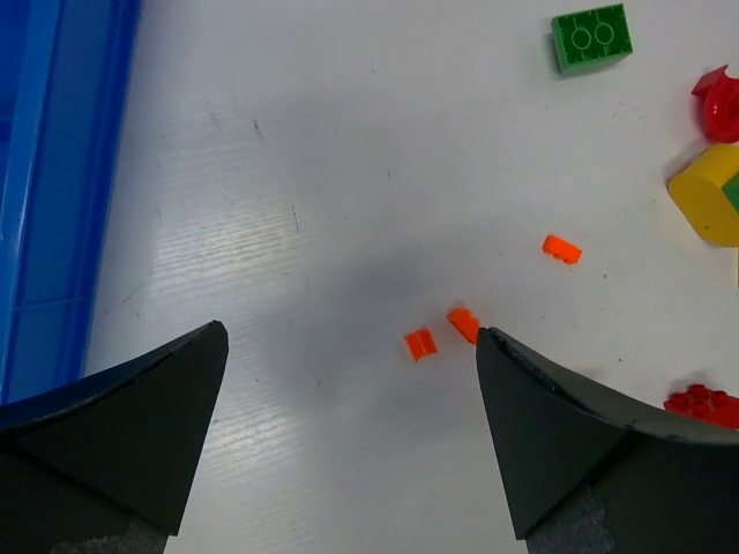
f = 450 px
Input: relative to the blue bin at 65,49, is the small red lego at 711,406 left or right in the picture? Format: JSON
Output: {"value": "right"}
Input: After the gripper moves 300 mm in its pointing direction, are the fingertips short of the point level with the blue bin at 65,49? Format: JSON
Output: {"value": false}
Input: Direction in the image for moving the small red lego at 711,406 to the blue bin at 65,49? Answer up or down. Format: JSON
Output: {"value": "up"}
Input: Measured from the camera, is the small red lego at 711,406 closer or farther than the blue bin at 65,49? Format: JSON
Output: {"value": "farther"}
